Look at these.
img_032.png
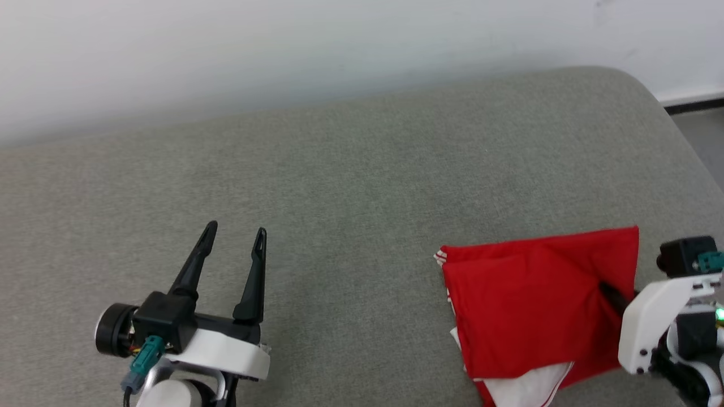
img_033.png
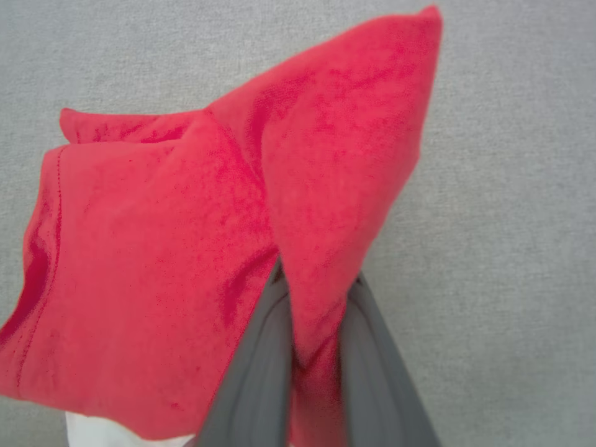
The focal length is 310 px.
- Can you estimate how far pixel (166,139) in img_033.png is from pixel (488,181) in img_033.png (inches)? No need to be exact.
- 7 in.
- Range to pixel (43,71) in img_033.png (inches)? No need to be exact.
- 9 in.
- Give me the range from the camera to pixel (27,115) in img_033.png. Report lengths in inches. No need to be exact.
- 9 in.
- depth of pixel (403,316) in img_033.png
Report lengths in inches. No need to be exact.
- 7 in.
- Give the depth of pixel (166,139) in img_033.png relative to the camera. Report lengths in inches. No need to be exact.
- 7 in.
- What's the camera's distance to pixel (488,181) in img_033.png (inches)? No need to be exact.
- 7 in.
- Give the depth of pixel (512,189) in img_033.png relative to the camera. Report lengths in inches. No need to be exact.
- 7 in.
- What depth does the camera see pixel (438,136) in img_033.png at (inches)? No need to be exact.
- 7 in.
